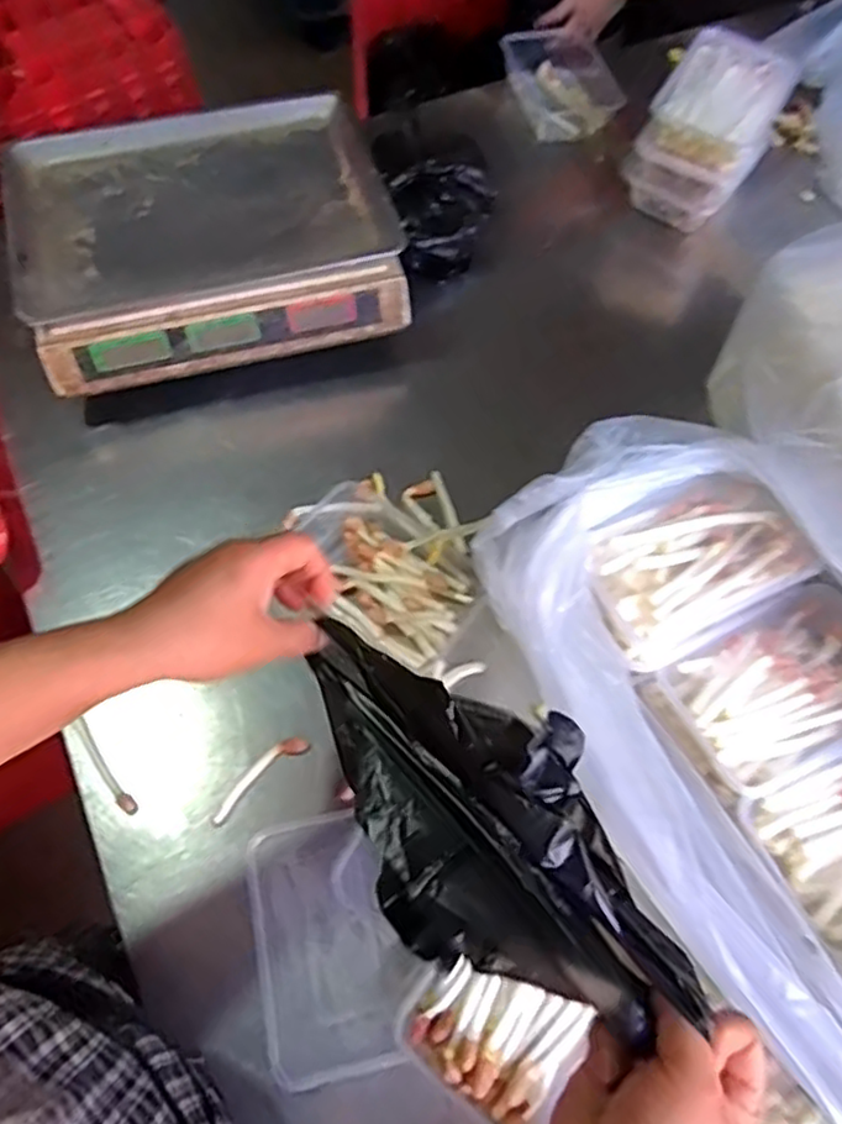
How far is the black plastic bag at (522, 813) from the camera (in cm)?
40.7
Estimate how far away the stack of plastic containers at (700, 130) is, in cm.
86.5
